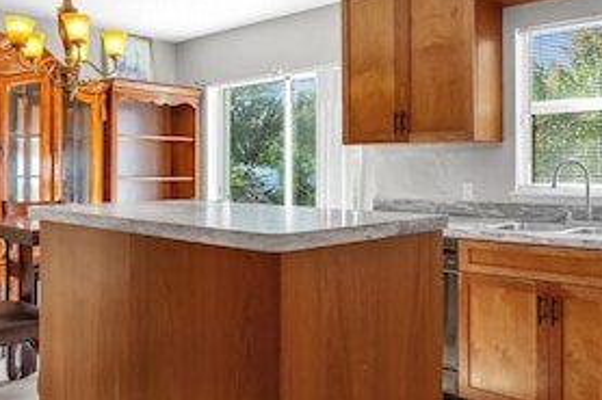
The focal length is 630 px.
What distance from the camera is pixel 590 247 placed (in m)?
2.53

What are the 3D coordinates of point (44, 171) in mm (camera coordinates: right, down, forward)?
(-1799, -212, 4673)

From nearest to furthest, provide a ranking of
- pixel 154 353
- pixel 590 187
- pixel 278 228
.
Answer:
pixel 278 228 < pixel 154 353 < pixel 590 187

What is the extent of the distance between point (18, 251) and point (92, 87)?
1322mm

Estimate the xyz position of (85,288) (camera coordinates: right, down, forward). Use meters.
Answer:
(-0.65, 0.27, 2.02)

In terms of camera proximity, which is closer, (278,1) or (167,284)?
(167,284)

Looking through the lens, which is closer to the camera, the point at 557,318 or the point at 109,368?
the point at 109,368

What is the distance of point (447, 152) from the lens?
150 inches

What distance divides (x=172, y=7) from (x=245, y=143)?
4.26 feet

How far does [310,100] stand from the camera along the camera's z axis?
15.8ft

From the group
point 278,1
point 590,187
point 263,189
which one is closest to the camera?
point 590,187

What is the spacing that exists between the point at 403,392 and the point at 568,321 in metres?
1.27

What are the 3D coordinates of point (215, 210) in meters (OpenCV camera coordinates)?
(-0.25, 0.03, 1.95)

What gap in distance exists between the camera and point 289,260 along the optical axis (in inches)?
53.9

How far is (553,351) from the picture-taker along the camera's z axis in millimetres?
2671

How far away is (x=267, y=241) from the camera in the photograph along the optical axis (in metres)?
1.32

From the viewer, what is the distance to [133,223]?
66.2 inches

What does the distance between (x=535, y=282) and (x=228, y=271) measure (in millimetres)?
1740

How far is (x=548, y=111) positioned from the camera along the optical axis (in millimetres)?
3338

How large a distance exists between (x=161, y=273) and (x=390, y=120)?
2.24m

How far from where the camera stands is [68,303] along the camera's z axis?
212 cm

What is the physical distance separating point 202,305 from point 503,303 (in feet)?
5.76

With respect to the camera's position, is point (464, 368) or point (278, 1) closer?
point (464, 368)
